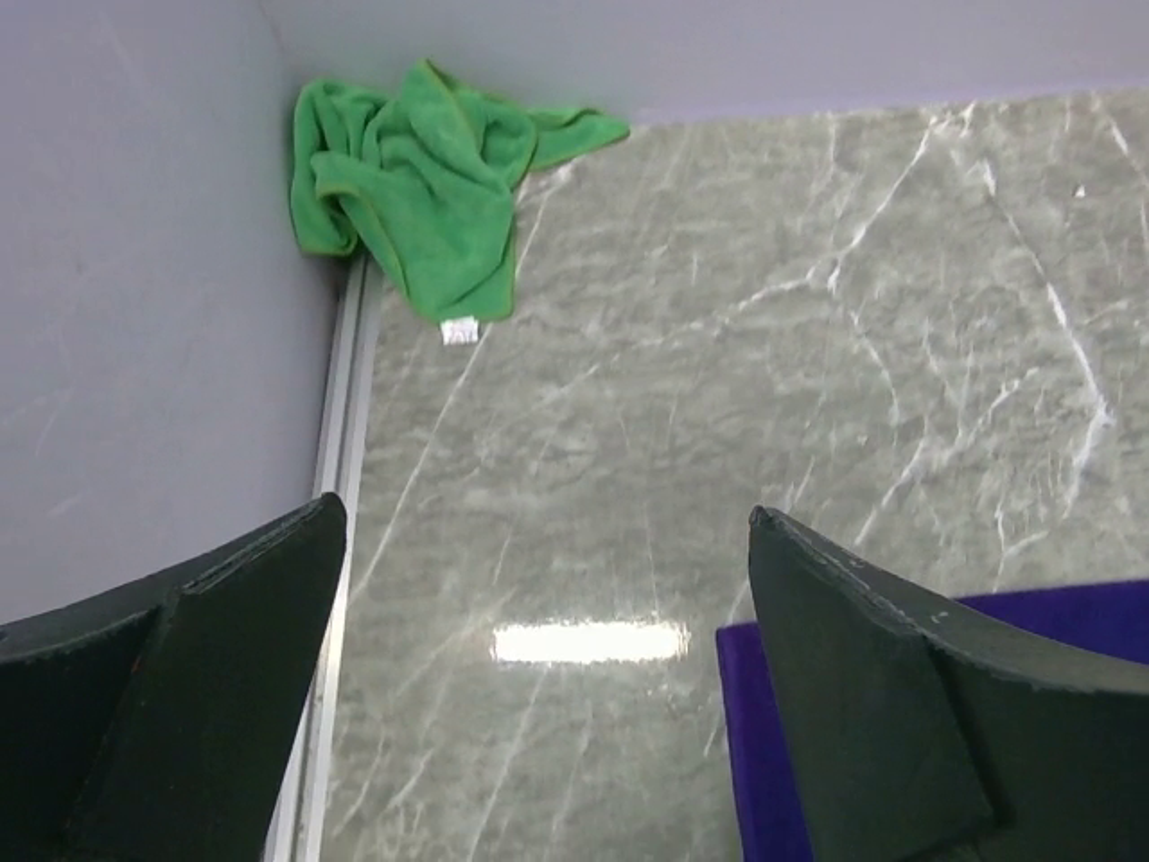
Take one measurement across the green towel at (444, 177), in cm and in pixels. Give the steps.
Physical span ≈ 16.5 cm
Edge pixels: (408, 298), (471, 88)
Apparent span = sqrt((471 - 408)^2 + (298 - 88)^2) = 219 px
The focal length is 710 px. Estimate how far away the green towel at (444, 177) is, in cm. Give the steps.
Depth = focal length * physical span / apparent span = 710 * 16.5 / 219 = 53.5 cm
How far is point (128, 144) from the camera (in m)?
0.330
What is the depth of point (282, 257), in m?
0.476
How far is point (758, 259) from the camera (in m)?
0.495
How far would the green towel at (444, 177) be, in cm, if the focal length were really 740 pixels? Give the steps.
Depth = focal length * physical span / apparent span = 740 * 16.5 / 219 = 55.8 cm
